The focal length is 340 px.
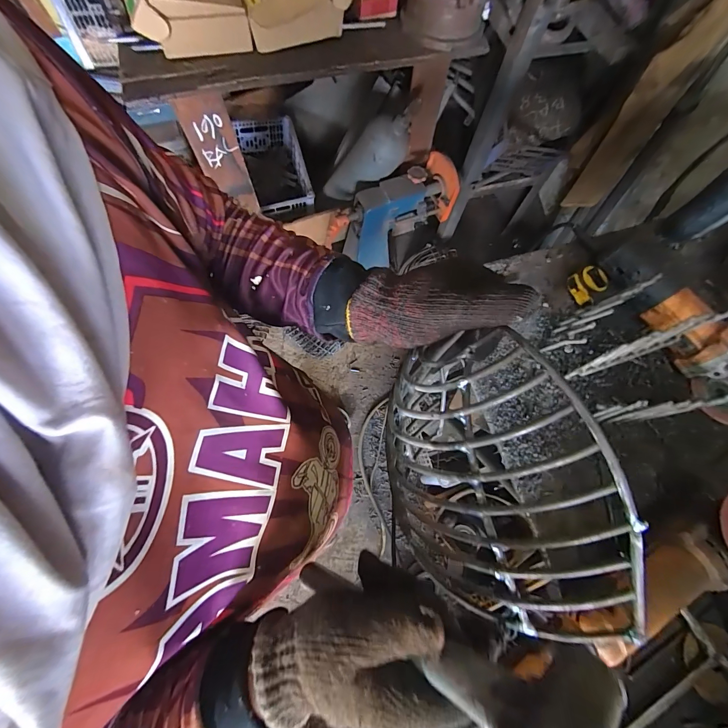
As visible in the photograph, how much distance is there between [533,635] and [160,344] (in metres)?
0.282

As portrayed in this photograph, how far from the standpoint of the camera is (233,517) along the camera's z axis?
24.6cm

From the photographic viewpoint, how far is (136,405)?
0.169 metres

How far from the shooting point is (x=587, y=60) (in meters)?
1.103

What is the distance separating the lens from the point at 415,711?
18.4cm

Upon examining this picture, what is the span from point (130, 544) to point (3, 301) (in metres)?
0.126

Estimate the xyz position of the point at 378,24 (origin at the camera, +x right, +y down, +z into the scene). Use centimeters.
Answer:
(3.9, -91.4, 90.7)

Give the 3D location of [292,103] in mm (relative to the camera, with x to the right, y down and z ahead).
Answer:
(-306, -1124, 1453)

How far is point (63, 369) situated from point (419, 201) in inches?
49.02

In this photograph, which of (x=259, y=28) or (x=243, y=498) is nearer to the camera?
(x=243, y=498)

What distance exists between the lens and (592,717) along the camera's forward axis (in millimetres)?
137

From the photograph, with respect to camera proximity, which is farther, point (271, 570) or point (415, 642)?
point (271, 570)

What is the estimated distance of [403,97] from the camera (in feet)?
3.453

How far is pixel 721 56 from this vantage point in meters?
0.705

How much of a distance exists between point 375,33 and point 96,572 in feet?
4.101

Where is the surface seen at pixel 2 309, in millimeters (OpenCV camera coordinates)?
(-128, -19, 119)

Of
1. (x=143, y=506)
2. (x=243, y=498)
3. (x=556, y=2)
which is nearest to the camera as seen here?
(x=143, y=506)

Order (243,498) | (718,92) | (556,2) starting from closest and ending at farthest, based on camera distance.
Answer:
1. (243,498)
2. (556,2)
3. (718,92)

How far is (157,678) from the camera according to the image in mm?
246

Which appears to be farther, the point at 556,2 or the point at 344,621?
the point at 556,2

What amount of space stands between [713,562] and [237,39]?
4.091ft

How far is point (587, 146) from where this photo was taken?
38.70 inches

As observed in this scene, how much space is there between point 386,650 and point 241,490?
0.137 meters
